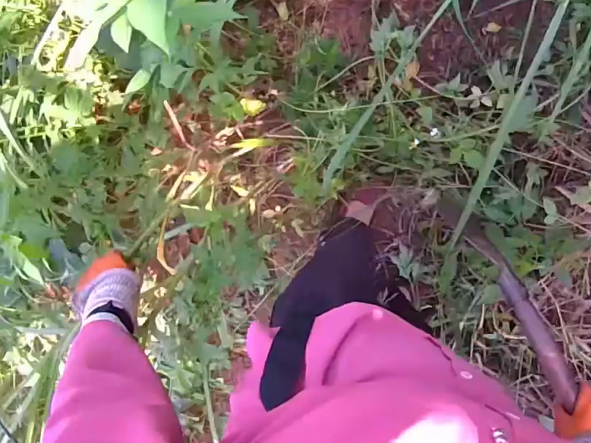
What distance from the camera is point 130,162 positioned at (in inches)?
34.68

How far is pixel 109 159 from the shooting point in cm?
77.2

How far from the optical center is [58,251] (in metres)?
0.955

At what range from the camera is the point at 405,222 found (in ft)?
3.683

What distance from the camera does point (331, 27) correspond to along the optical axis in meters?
1.083

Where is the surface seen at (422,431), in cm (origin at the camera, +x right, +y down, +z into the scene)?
(6.1, 11.0, 20.9)

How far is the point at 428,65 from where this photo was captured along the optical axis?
1.100 metres

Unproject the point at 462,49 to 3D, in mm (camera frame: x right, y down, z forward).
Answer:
(410, -447, 1034)

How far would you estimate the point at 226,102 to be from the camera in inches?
30.02

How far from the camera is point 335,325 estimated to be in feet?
1.442

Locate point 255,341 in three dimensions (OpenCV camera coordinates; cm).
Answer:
(-4.2, 11.4, 42.5)

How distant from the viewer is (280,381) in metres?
0.374
